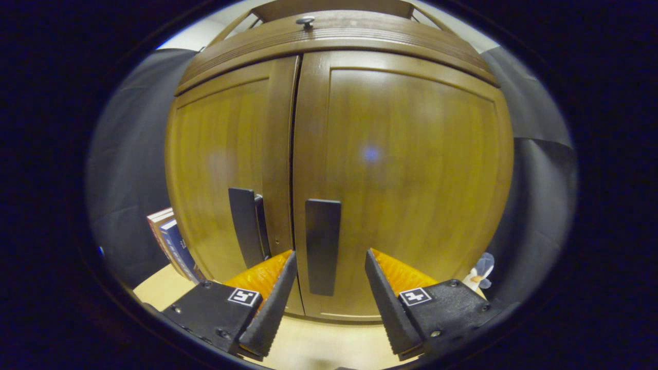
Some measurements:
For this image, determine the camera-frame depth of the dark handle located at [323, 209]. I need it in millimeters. approx. 150mm
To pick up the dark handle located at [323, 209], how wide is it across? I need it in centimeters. approx. 3.3cm
